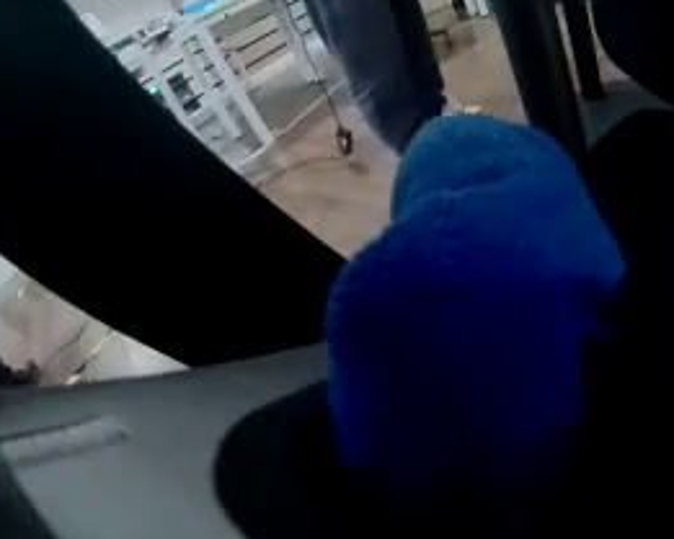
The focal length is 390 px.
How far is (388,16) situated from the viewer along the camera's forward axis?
75.3cm

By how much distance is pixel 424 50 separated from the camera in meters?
0.858

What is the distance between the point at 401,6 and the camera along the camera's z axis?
0.762 metres

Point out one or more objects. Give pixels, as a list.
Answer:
- blue cloth [468,305]

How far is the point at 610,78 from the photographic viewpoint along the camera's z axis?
2.688 ft

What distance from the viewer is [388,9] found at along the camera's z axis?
0.743m

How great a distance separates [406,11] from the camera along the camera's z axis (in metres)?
0.775
